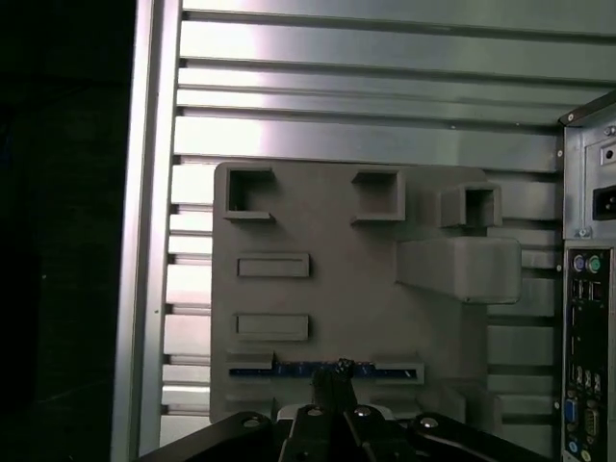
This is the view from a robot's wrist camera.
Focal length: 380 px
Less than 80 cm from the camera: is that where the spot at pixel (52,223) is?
no

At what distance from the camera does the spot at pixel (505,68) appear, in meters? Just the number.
0.313

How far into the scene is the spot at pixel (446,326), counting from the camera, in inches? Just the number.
11.8

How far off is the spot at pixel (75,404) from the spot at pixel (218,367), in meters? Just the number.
1.080

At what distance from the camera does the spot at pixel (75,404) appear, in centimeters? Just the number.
109.5

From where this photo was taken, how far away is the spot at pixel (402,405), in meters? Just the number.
0.286

